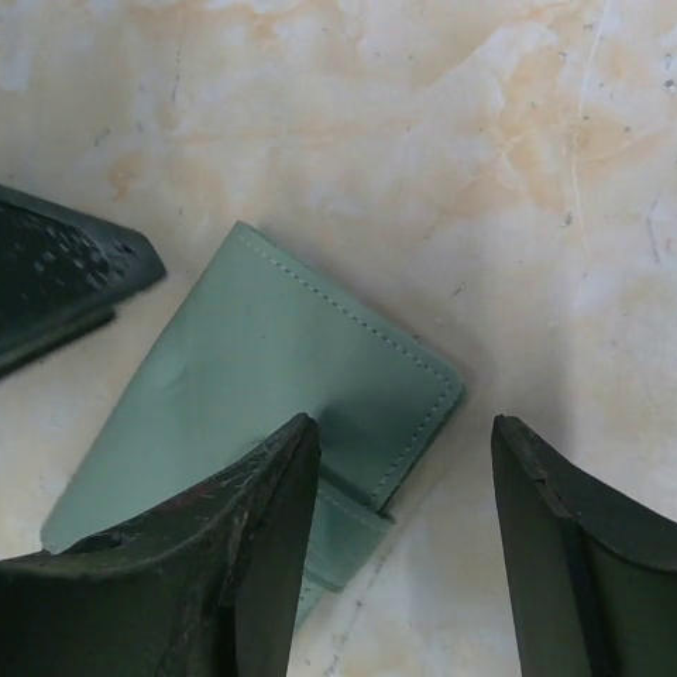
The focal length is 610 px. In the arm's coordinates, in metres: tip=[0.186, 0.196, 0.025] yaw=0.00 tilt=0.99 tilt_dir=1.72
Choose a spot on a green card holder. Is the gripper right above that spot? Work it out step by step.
Green card holder: at (271, 351)
Going straight down, the gripper lands at: (409, 426)
Offset right in the picture: about -0.036 m
Offset up in the picture: about 0.018 m
Picture right, in the arm's axes = (cos(yaw), sin(yaw)) = (cos(0.00), sin(0.00)) = (1.000, 0.000)
Picture up, in the arm's axes = (-sin(yaw), cos(yaw)) = (0.000, 1.000)
Move = offset right * picture right + offset up * picture up = -0.036 * (1.000, 0.000) + 0.018 * (0.000, 1.000) = (-0.036, 0.018) m
New position = tip + move = (0.186, 0.196) + (-0.036, 0.018) = (0.150, 0.214) m
Length of the move = sqrt((-0.036)^2 + 0.018^2) = 0.040 m
Lined up (within 0.02 m)? 0.040 >= 0.02, so no
